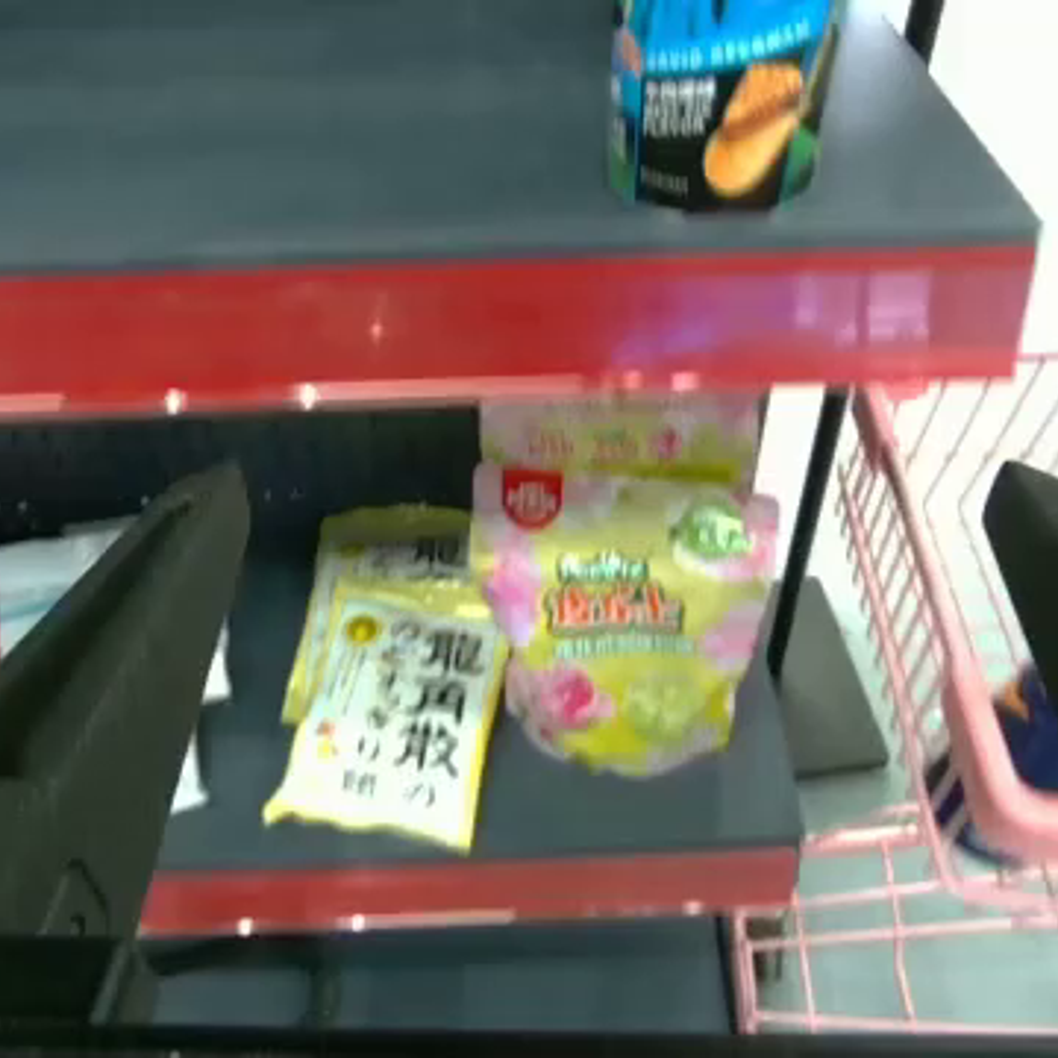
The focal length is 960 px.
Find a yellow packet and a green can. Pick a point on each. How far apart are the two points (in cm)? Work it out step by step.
Yellow packet: pixel (389, 706), depth ≈ 63.7 cm
Green can: pixel (718, 104), depth ≈ 26.4 cm
Difference in the image plane ≈ 27.7 cm
Depth difference = 63.7 − 26.4 = 37.3 cm
Straight-line distance = √(difference in the image plane² + depth difference²) = √(27.7² + 37.3²) = 46.5 cm
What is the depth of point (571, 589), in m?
0.55
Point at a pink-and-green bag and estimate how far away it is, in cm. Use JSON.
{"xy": [630, 603], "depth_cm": 55.2}
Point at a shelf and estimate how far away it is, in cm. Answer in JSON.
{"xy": [307, 310], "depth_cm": 28.1}
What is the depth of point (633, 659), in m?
0.57
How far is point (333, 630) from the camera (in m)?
0.68
